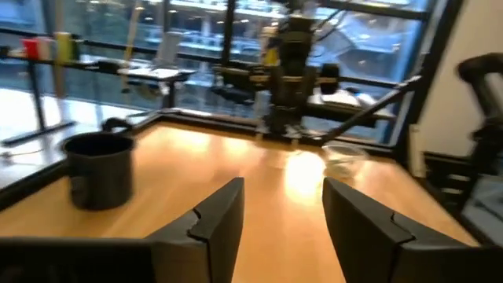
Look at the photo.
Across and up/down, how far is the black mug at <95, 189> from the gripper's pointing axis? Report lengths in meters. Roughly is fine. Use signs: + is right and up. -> (-0.23, -0.12)
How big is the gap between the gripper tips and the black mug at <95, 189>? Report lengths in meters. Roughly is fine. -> 0.34
